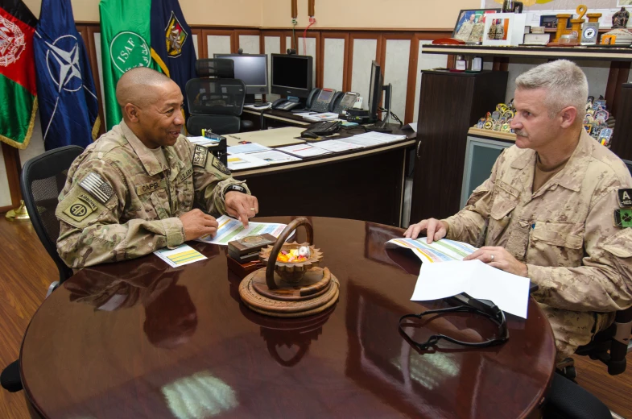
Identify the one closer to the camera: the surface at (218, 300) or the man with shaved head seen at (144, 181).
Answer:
The surface at (218, 300).
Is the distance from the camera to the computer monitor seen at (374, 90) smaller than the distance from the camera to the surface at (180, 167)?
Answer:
Nope.
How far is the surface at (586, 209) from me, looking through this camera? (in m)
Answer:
~2.17 m.
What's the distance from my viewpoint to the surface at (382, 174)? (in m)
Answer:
~4.29 m.
